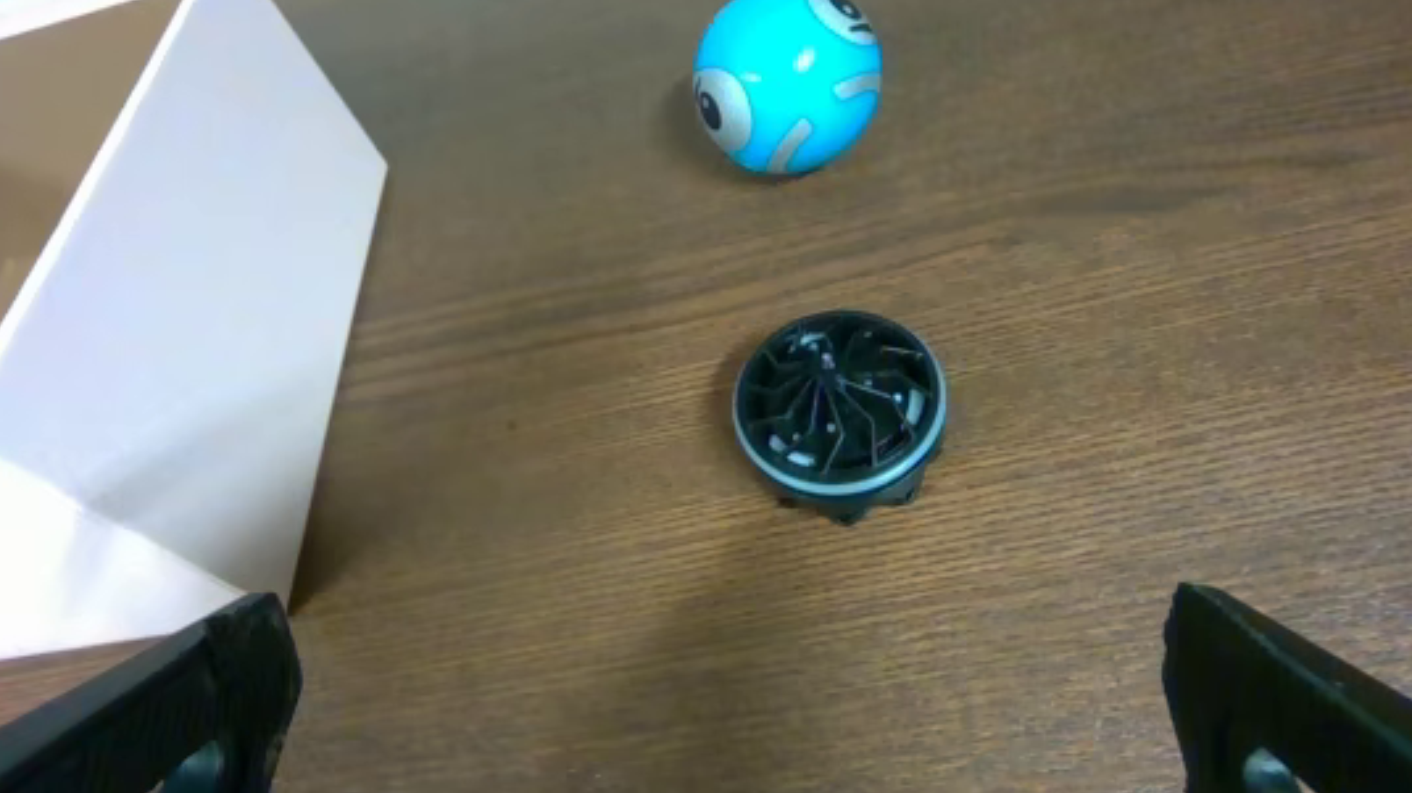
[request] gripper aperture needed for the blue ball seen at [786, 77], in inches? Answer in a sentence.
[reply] The estimated width of the blue ball seen at [786, 77] is 2.3 inches.
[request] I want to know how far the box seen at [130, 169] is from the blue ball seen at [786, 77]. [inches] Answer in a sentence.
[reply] As the crow flies, the box seen at [130, 169] to the blue ball seen at [786, 77] is 7.0 inches.
